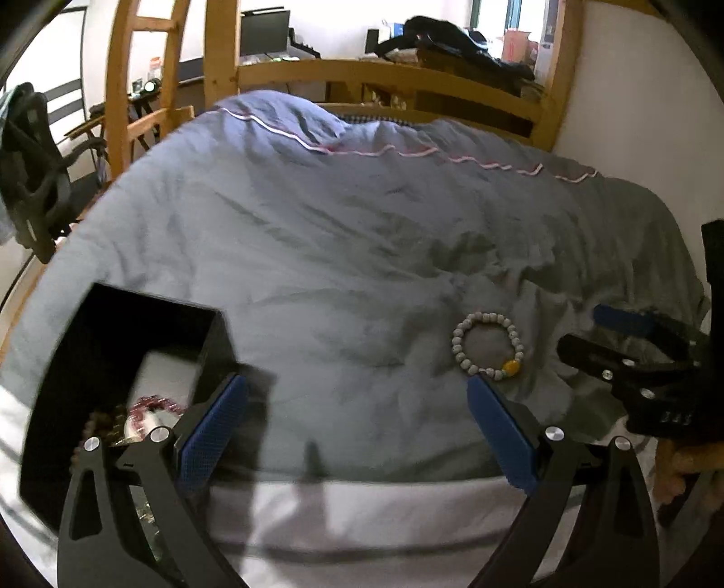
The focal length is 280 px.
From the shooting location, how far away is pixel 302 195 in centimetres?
31.7

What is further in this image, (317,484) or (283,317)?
(283,317)

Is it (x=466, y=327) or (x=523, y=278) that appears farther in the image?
(x=523, y=278)

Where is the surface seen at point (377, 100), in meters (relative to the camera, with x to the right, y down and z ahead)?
(0.107, -1.182, 1.335)

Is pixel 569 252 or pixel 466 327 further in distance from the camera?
pixel 569 252

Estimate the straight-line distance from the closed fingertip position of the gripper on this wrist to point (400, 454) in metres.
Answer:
0.072

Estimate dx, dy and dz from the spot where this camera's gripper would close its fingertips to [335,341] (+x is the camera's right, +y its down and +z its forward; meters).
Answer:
(-0.018, -0.004, 0.080)

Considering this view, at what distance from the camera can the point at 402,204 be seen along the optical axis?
333 mm

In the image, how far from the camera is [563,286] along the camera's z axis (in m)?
0.271

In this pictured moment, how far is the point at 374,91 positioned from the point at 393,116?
1.012 metres

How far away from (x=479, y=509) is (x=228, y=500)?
0.498 feet

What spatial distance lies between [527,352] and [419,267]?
13.2 cm

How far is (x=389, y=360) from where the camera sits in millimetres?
206

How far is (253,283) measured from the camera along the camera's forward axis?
0.780ft

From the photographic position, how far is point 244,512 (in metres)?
0.120

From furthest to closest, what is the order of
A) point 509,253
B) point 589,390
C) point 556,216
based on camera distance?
point 556,216 > point 509,253 > point 589,390

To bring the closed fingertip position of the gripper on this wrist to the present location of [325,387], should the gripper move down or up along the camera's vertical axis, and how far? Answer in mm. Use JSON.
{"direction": "down", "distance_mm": 25}

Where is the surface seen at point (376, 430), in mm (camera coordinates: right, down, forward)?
(11, 84, 168)

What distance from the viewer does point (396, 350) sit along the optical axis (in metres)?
0.212

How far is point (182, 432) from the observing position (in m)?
0.066

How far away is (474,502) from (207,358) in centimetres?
17.4

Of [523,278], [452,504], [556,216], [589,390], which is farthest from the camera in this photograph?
[556,216]

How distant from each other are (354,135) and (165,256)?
41.1 centimetres

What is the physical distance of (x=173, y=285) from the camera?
0.737 ft

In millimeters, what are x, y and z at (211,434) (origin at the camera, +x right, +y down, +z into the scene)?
(-49, 44, 75)

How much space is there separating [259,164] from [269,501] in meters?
0.377

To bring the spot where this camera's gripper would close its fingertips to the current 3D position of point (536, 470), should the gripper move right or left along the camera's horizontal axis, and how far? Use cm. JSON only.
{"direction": "right", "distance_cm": 5.0}
